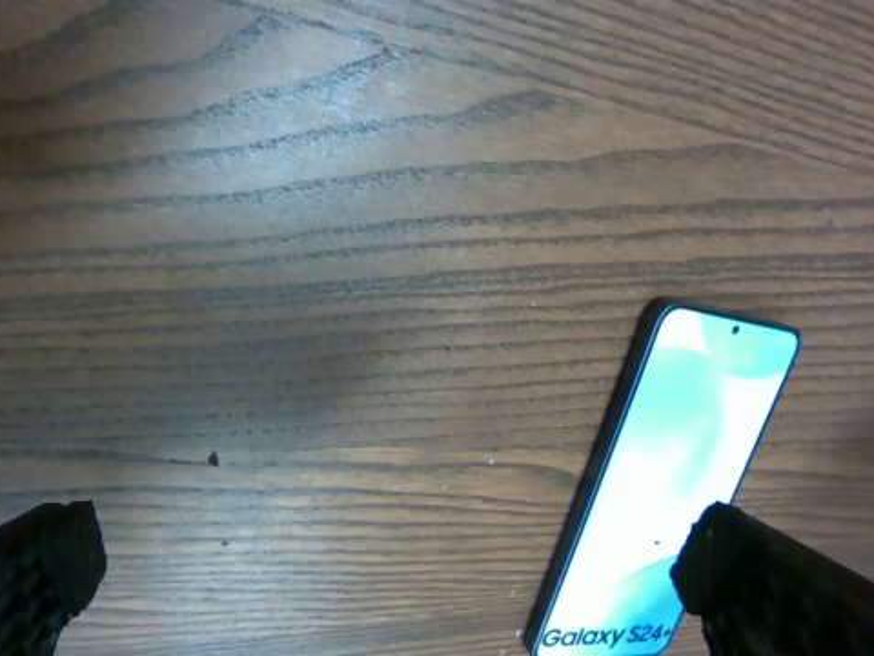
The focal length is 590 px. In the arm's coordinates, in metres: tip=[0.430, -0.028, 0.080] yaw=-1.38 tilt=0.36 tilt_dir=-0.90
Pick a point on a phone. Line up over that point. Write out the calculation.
Phone: at (712, 358)
Where the gripper would land: (271, 361)
Offset right in the picture ≈ 0.161 m
Offset up in the picture ≈ -0.013 m
Picture right, in the arm's axes = (cos(yaw), sin(yaw)) = (cos(-1.38), sin(-1.38)) = (0.190, -0.982)
Picture up, in the arm's axes = (-sin(yaw), cos(yaw)) = (0.982, 0.190)
Move = offset right × picture right + offset up × picture up = 0.161 × (0.190, -0.982) + (-0.013) × (0.982, 0.190) = (0.018, -0.161) m
Goal = tip + move = (0.430, -0.028) + (0.018, -0.161) = (0.448, -0.189) m
Length of the move = √(0.018² + (-0.161)²) = 0.162 m
Lined up already (within 0.02 m)? 0.162 ≥ 0.02, so no
